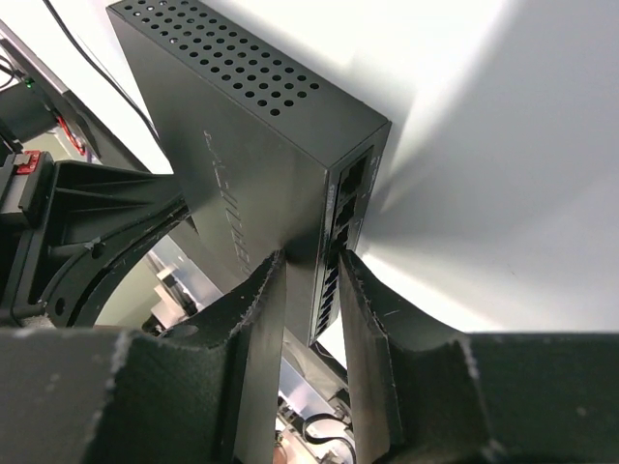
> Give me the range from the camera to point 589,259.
8.4 cm.
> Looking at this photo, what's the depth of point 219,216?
18.1 cm.
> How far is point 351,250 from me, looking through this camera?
13.7 cm.
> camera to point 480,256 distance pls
10.9 cm.
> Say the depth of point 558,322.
10.2 cm.
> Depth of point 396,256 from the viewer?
14.1 cm.
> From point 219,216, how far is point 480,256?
11.9 cm.
